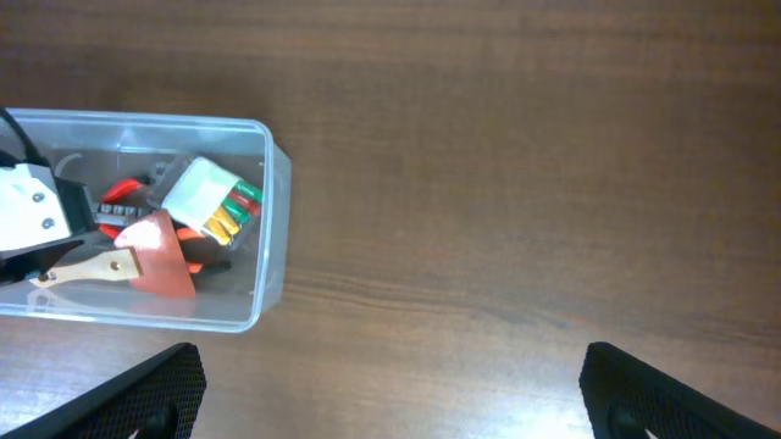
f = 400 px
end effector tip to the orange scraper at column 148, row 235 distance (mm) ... 403
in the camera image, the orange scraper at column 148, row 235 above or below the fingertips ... above
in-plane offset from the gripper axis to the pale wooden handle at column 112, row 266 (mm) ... 297 to the left, 151 down
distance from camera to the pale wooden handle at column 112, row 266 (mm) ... 422
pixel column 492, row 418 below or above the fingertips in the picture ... below
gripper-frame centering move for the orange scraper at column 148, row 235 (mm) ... 252 to the left, 116 down
